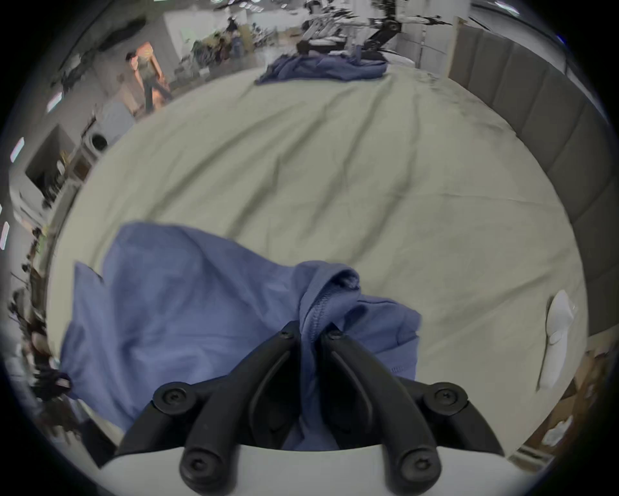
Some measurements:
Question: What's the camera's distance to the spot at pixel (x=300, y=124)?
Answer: The camera is 22.4 cm from the spot at pixel (x=300, y=124).

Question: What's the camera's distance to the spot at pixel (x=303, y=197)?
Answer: The camera is 16.8 cm from the spot at pixel (x=303, y=197).

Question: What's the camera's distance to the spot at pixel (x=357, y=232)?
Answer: The camera is 14.8 cm from the spot at pixel (x=357, y=232).

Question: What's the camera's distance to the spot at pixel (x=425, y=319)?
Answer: The camera is 11.5 cm from the spot at pixel (x=425, y=319).

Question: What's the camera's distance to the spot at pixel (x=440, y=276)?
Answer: The camera is 12.5 cm from the spot at pixel (x=440, y=276).

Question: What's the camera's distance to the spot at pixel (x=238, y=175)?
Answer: The camera is 19.2 cm from the spot at pixel (x=238, y=175).

